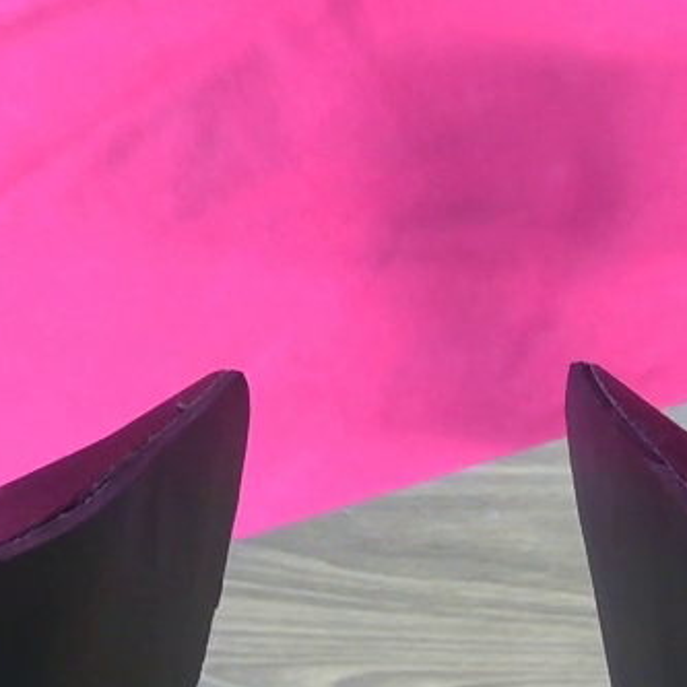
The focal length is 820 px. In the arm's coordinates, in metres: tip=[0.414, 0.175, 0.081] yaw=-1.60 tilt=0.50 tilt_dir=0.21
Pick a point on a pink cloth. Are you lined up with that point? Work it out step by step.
Pink cloth: at (390, 97)
Where the gripper would land: (441, 277)
Gap right in the picture ≈ -0.010 m
Gap up in the picture ≈ 0.043 m
Picture right, in the arm's axes = (cos(yaw), sin(yaw)) = (cos(-1.60), sin(-1.60)) = (-0.029, -1.000)
Picture up, in the arm's axes = (-sin(yaw), cos(yaw)) = (1.000, -0.029)
Move = gap right × picture right + gap up × picture up = -0.010 × (-0.029, -1.000) + 0.043 × (1.000, -0.029) = (0.043, 0.009) m
Goal = tip + move = (0.414, 0.175) + (0.043, 0.009) = (0.457, 0.184) m
Distance to move = √(0.043² + 0.009²) = 0.044 m
Lined up (within 0.02 m)? 0.044 ≥ 0.02, so no
